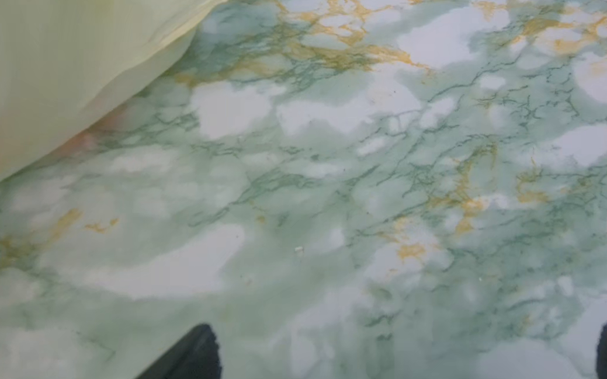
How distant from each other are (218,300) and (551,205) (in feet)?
0.537

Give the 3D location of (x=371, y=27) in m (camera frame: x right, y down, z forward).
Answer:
(0.048, -0.107, 0.261)

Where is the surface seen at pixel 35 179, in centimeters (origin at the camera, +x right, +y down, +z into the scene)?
(-12.7, -0.8, 23.8)

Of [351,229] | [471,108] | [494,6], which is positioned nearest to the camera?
[351,229]

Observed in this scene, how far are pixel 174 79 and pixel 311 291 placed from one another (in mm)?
153

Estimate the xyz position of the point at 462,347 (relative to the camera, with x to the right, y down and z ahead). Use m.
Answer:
(0.067, 0.062, 0.164)

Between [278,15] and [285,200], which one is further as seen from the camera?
[278,15]

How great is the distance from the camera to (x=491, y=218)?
0.186m

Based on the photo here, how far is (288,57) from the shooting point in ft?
0.845

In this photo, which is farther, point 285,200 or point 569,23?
point 569,23

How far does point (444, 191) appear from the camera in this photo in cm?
19.7

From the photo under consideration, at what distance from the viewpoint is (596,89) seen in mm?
209

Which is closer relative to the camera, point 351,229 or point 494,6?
point 351,229

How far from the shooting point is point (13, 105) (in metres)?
0.186

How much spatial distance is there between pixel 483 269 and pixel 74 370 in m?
0.169

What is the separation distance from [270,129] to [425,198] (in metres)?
0.095

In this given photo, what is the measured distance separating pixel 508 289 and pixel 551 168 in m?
0.071

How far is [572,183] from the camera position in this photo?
18.6 cm

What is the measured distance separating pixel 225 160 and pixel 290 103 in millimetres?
48

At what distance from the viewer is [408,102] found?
227mm

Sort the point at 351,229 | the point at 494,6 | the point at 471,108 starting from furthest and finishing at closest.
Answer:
the point at 494,6
the point at 471,108
the point at 351,229

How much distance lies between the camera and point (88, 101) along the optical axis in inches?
8.40

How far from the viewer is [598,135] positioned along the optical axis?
0.195 metres
